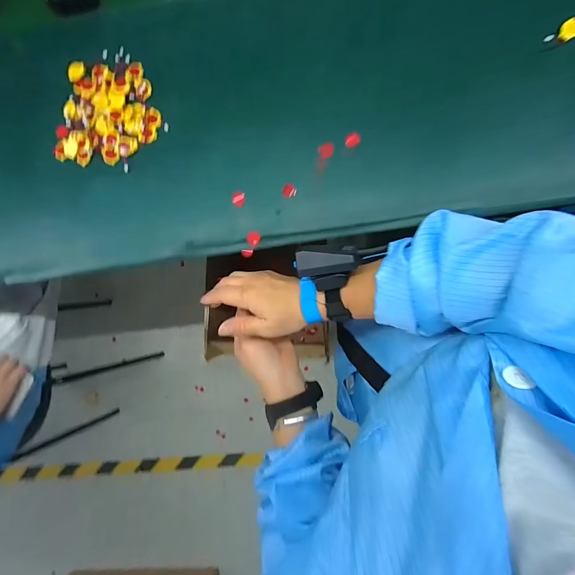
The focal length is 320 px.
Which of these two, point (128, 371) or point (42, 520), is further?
point (42, 520)

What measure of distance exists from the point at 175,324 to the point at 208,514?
0.647m

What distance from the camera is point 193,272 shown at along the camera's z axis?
3.811 ft

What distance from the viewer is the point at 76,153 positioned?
0.410 metres

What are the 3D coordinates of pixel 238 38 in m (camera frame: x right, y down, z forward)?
(-0.065, -0.327, 0.392)

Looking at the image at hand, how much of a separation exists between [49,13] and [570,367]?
71.1 cm

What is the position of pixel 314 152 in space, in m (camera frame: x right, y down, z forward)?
(0.033, -0.169, 0.384)

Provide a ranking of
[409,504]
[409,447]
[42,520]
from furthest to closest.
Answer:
1. [42,520]
2. [409,447]
3. [409,504]

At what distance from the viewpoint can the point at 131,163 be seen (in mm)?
407

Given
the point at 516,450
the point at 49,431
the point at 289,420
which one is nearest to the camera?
the point at 516,450

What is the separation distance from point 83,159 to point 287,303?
0.335m

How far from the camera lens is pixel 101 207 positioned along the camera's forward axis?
0.420 metres

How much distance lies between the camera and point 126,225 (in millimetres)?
422

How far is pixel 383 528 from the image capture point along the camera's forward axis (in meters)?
0.229

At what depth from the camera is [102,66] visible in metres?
0.411

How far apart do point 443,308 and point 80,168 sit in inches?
18.64

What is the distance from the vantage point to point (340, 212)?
0.375 m

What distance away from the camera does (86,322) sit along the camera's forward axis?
125.5 centimetres

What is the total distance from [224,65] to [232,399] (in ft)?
3.231

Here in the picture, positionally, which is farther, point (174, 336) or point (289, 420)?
point (174, 336)

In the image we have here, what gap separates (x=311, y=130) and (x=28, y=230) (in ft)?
1.334

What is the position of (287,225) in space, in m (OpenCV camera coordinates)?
(0.000, -0.077, 0.383)

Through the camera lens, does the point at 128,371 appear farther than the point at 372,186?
Yes
